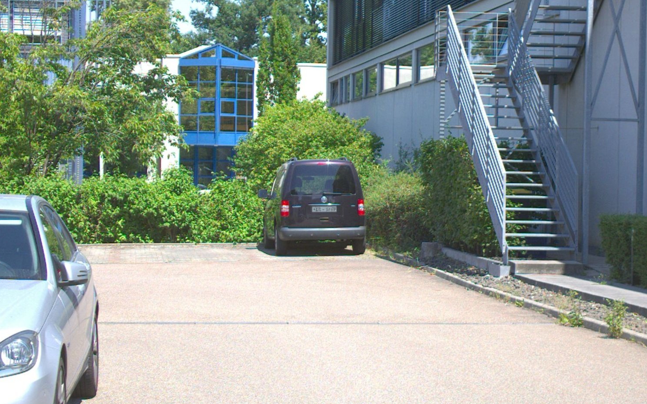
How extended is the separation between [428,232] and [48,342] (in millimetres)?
20752

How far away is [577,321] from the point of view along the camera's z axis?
652 inches

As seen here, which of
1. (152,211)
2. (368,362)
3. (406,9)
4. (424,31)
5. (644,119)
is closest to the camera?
(368,362)

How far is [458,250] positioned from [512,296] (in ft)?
19.5

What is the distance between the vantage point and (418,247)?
27.6 metres

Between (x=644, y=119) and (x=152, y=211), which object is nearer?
(x=644, y=119)

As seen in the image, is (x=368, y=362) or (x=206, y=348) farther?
(x=206, y=348)

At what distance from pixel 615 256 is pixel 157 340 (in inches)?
458

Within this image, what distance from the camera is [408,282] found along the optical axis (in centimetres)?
2268

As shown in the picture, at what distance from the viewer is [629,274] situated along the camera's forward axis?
1986 centimetres

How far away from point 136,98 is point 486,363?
2307 centimetres

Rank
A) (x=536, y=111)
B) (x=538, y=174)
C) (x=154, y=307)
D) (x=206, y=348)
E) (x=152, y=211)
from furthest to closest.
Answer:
(x=152, y=211) → (x=538, y=174) → (x=536, y=111) → (x=154, y=307) → (x=206, y=348)

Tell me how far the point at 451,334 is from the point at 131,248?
1626 cm

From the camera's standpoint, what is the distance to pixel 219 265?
2578 cm

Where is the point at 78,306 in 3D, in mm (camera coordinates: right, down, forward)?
(-1402, 595, 8516)

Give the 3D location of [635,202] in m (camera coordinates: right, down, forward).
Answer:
(4.88, 0.02, 23.14)

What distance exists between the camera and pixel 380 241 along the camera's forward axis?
31.3 meters

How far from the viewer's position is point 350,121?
151 ft

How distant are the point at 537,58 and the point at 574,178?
2.96 meters

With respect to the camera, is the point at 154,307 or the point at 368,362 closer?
the point at 368,362

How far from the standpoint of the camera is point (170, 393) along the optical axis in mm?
10805

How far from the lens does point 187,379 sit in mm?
11621

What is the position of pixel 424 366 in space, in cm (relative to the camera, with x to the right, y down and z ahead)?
(85, 139, 1259)
